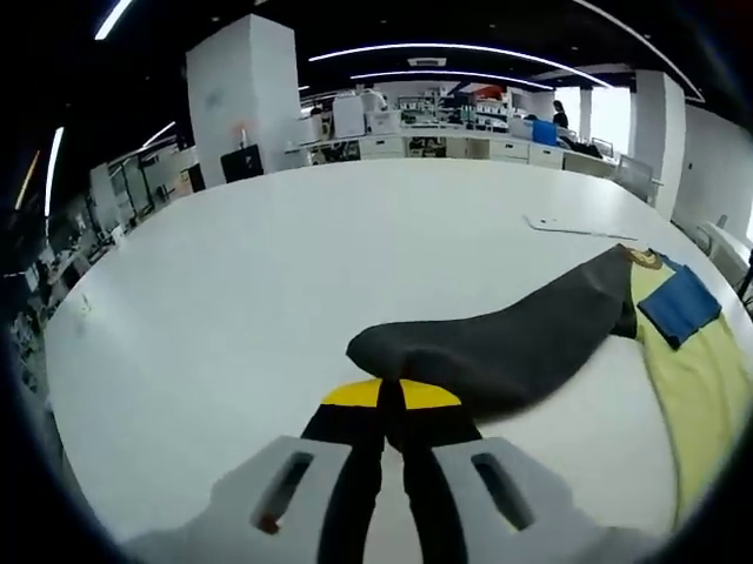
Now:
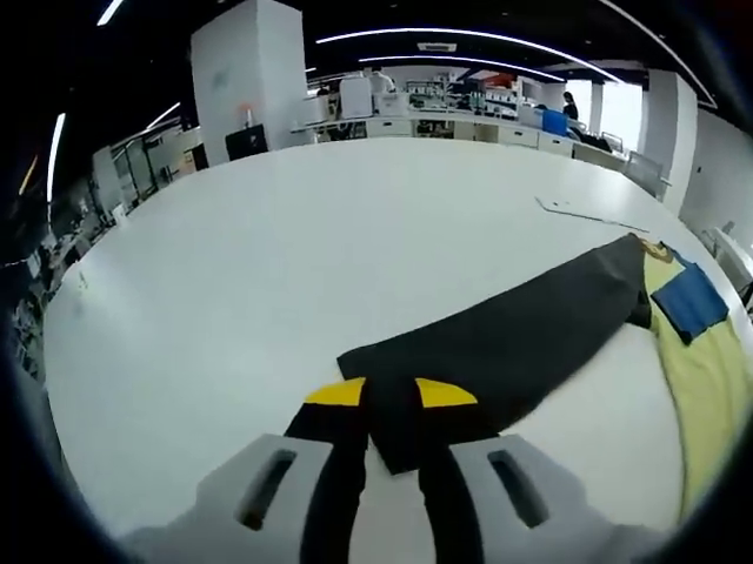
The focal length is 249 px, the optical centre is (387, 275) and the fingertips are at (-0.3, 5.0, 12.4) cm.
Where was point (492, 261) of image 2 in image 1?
[481, 283]
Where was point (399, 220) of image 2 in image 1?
[393, 246]
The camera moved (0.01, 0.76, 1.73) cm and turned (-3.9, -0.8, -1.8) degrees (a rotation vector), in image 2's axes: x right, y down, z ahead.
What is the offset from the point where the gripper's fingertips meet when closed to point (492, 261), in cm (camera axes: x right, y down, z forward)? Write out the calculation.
Same point in image 1: (481, 283)
Lens distortion: small
With the camera's turn undone = (481, 283) rotated by (3.9, 0.8, 1.8) degrees = (485, 269)
Disparity in y = 269 - 261 = 8 px, too small to triangulate
Depth ≈ 23.7 cm
Right of the camera ≈ 10.6 cm
Down from the camera ≈ -1.5 cm
From the fingertips = (right, down, depth) - fingertips = (10.6, -1.5, 23.7) - (-0.3, 5.0, 12.4) = (10.9, -6.5, 11.3) cm
Between the fingers? no
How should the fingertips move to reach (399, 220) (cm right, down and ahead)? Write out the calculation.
Same point in image 1: (393, 246)
Lens distortion: small
With the camera's turn undone = (393, 246) rotated by (3.9, 0.8, 1.8) degrees = (398, 229)
Disparity in y = 229 - 220 = 9 px, too small to triangulate
Depth ≈ 31.1 cm
Right of the camera ≈ 1.5 cm
Down from the camera ≈ -7.1 cm
From the fingertips = (right, down, depth) - fingertips = (1.5, -7.1, 31.1) - (-0.3, 5.0, 12.4) = (1.8, -12.1, 18.7) cm
Between the fingers? no
